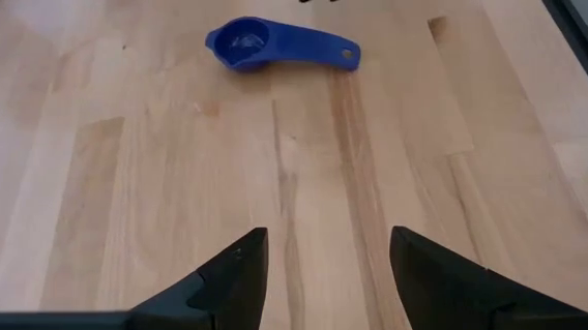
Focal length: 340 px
the dark blue measuring cup @ (252, 41) less than 10 centimeters from the end effector fingertips
Answer:
no
